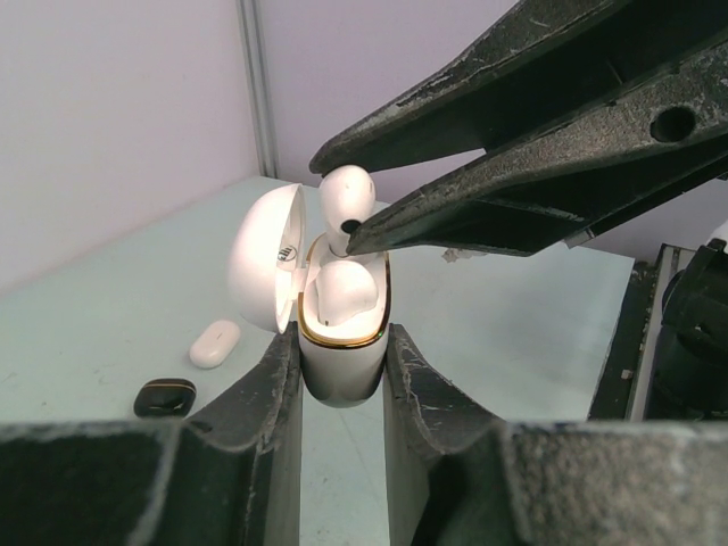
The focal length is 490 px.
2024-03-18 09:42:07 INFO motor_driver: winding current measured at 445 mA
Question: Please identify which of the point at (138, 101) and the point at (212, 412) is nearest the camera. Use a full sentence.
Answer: Of the point at (138, 101) and the point at (212, 412), the shallower in depth is the point at (212, 412).

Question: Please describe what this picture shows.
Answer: A gripper holds an open white earbud case above a pale tabletop while another dark gripper reaches in from the upper right to grasp a white earbud, with a small black object and a small white object lying on the table behind.

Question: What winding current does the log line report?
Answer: The log line reports a winding current of 445 mA.

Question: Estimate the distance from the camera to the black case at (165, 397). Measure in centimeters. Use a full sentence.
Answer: Seen from the camera, the black case at (165, 397) lies at a depth of 44.8 cm.

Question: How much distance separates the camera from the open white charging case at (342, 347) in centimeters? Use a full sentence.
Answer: The distance from the camera to the open white charging case at (342, 347) is 10.9 cm.

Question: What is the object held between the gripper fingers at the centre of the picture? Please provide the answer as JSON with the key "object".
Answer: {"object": "open white earbud charging case"}

